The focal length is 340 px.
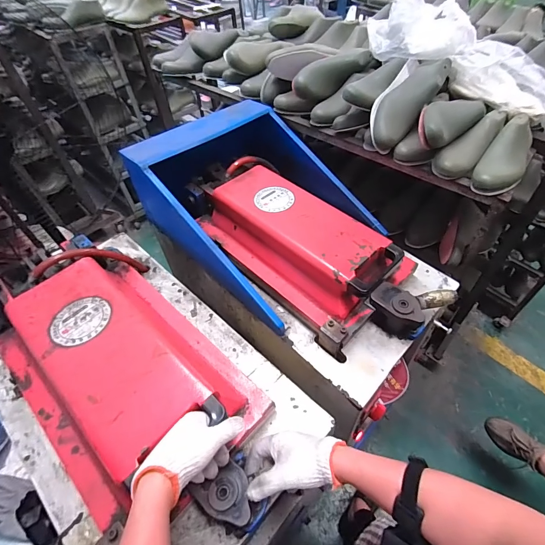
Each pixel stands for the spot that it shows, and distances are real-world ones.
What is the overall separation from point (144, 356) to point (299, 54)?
2.754 feet

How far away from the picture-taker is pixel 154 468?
0.419 meters

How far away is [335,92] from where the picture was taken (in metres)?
0.884

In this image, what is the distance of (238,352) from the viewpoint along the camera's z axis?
2.341ft

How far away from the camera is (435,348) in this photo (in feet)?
4.772

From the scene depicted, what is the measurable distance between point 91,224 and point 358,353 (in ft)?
6.180

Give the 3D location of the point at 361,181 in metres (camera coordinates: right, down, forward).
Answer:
(0.293, -0.296, 1.064)

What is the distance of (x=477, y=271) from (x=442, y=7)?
82.4 centimetres

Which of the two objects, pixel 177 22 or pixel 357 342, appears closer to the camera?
pixel 357 342

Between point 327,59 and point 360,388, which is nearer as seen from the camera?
point 360,388

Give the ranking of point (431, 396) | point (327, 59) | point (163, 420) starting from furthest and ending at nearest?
point (431, 396), point (327, 59), point (163, 420)

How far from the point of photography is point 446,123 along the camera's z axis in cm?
67.2

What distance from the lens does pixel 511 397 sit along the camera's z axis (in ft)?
4.789

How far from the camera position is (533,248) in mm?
1430

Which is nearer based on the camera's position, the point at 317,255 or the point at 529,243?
the point at 317,255

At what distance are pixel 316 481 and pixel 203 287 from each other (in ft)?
1.906

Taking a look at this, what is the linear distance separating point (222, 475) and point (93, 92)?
178.6cm

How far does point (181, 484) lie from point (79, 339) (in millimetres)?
310

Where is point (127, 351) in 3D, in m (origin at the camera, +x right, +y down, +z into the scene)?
(-0.230, 0.126, 0.580)

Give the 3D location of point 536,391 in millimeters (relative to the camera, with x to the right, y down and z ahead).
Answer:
(1205, 542, 1463)

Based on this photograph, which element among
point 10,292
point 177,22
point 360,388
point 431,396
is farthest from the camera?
point 177,22

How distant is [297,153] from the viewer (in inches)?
36.53

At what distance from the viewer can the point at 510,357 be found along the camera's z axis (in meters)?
1.559
